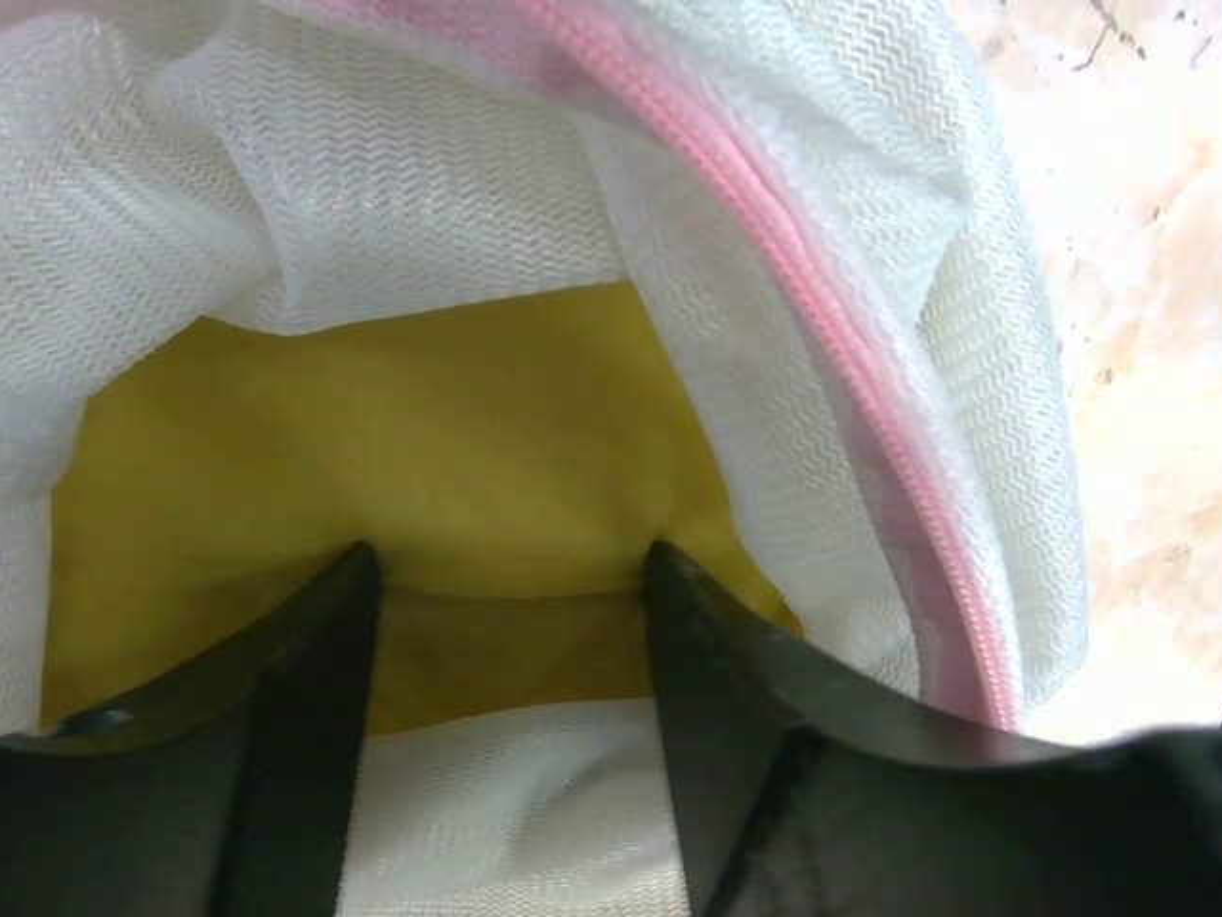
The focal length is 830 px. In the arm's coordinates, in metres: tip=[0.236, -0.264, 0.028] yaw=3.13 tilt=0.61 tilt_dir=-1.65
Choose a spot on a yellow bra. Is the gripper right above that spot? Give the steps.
Yellow bra: pixel (474, 434)
Going straight down, the gripper lands at: (513, 565)
Gap right in the picture ≈ -0.007 m
Gap up in the picture ≈ 0.027 m
Picture right, in the arm's axes = (cos(yaw), sin(yaw)) = (cos(3.13), sin(3.13)) = (-1.000, 0.012)
Picture up, in the arm's axes = (-sin(yaw), cos(yaw)) = (-0.012, -1.000)
Move = gap right * picture right + gap up * picture up = -0.007 * (-1.000, 0.012) + 0.027 * (-0.012, -1.000) = (0.007, -0.027) m
Goal = tip + move = (0.236, -0.264) + (0.007, -0.027) = (0.243, -0.291) m
Distance to move = sqrt(0.007^2 + (-0.027)^2) = 0.028 m
Lined up (within 0.02 m)? 0.028 >= 0.02, so no
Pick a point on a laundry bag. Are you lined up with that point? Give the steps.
Laundry bag: pixel (205, 287)
Going straight down, the gripper lands at: (513, 565)
Gap right in the picture ≈ -0.040 m
Gap up in the picture ≈ 0.052 m
Picture right, in the arm's axes = (cos(yaw), sin(yaw)) = (cos(3.13), sin(3.13)) = (-1.000, 0.012)
Picture up, in the arm's axes = (-sin(yaw), cos(yaw)) = (-0.012, -1.000)
Move = gap right * picture right + gap up * picture up = -0.040 * (-1.000, 0.012) + 0.052 * (-0.012, -1.000) = (0.039, -0.052) m
Goal = tip + move = (0.236, -0.264) + (0.039, -0.052) = (0.275, -0.316) m
Distance to move = sqrt(0.039^2 + (-0.052)^2) = 0.065 m
Lined up (within 0.02 m)? 0.065 >= 0.02, so no
